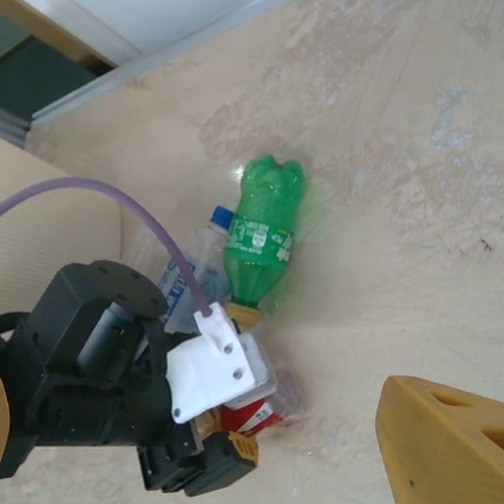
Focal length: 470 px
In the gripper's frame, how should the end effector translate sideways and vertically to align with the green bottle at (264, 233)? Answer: right by 2.5in, down by 4.6in
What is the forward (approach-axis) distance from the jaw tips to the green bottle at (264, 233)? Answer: 11.9in
